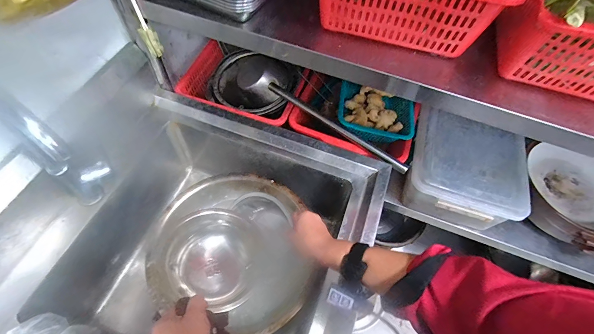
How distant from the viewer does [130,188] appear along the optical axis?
0.926 meters

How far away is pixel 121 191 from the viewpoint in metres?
0.903

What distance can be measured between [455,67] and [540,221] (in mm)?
601

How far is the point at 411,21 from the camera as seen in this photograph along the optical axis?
1.757ft

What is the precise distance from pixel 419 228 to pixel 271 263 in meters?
0.717

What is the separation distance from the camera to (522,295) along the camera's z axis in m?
0.297

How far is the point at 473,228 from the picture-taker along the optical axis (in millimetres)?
888

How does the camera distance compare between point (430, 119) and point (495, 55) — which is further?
point (430, 119)

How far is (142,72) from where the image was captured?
2.580 feet

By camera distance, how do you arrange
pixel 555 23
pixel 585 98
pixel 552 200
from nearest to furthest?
1. pixel 555 23
2. pixel 585 98
3. pixel 552 200

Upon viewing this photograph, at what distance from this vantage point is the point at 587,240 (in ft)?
2.631

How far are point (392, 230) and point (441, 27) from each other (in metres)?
0.833

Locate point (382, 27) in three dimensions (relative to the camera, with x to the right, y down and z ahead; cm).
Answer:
(15.7, -25.8, 56.4)

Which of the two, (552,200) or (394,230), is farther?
(394,230)

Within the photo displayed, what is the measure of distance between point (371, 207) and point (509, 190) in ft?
1.232

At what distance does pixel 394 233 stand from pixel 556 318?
3.116 ft

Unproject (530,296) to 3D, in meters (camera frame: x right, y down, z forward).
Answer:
(0.222, 0.123, 0.291)

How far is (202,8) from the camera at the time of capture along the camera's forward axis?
2.026 feet

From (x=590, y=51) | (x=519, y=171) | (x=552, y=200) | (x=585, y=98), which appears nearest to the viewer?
(x=590, y=51)

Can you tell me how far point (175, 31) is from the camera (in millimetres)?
913

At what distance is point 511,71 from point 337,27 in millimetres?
332

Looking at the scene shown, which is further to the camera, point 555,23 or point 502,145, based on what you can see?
point 502,145

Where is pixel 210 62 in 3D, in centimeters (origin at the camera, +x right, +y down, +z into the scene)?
(-28.9, -35.2, 102.6)
